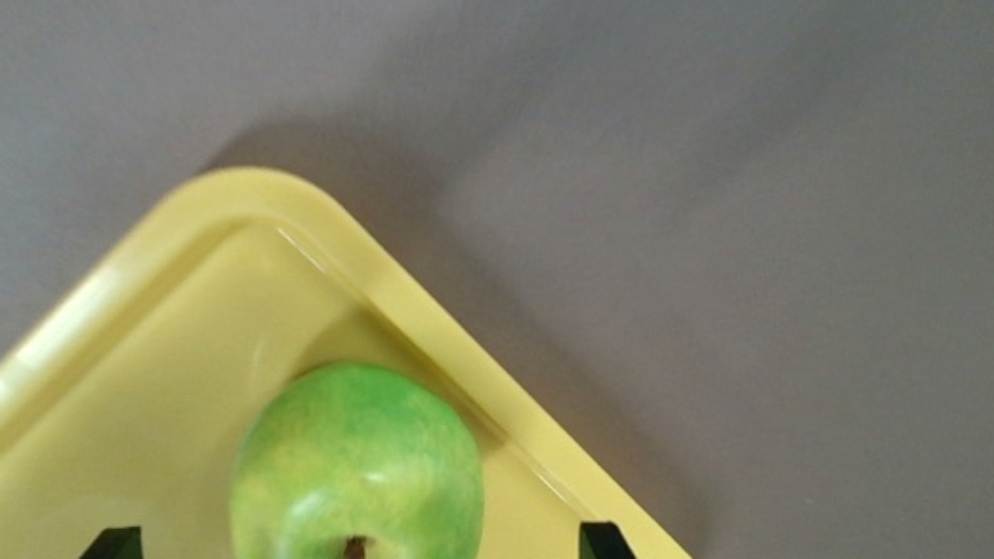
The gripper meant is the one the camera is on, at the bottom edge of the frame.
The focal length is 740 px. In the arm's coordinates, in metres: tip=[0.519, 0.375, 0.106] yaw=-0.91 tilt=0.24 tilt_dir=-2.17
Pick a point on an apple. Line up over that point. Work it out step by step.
Apple: at (357, 477)
Where the gripper would land: (357, 410)
Error right in the image ~ -0.001 m
Error up in the image ~ -0.012 m
Image right, in the arm's axes = (cos(yaw), sin(yaw)) = (cos(-0.91), sin(-0.91)) = (0.614, -0.790)
Image up, in the arm's axes = (-sin(yaw), cos(yaw)) = (0.790, 0.614)
Move = error right * image right + error up * image up = -0.001 * (0.614, -0.790) + (-0.012) * (0.790, 0.614) = (-0.010, -0.007) m
New position = tip + move = (0.519, 0.375) + (-0.010, -0.007) = (0.509, 0.368) m
Length of the move = sqrt((-0.010)**2 + (-0.007)**2) = 0.012 m
Lined up to begin with (within 0.02 m)? 0.012 < 0.02, so yes
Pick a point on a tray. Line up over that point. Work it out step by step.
Tray: at (111, 420)
Where the gripper would land: (357, 410)
Error right in the image ~ -0.088 m
Error up in the image ~ -0.027 m
Image right, in the arm's axes = (cos(yaw), sin(yaw)) = (cos(-0.91), sin(-0.91)) = (0.614, -0.790)
Image up, in the arm's axes = (-sin(yaw), cos(yaw)) = (0.790, 0.614)
Move = error right * image right + error up * image up = -0.088 * (0.614, -0.790) + (-0.027) * (0.790, 0.614) = (-0.075, 0.053) m
New position = tip + move = (0.519, 0.375) + (-0.075, 0.053) = (0.444, 0.428) m
Length of the move = sqrt((-0.075)**2 + 0.053**2) = 0.092 m
Lined up to begin with (within 0.02 m)? 0.092 >= 0.02, so no
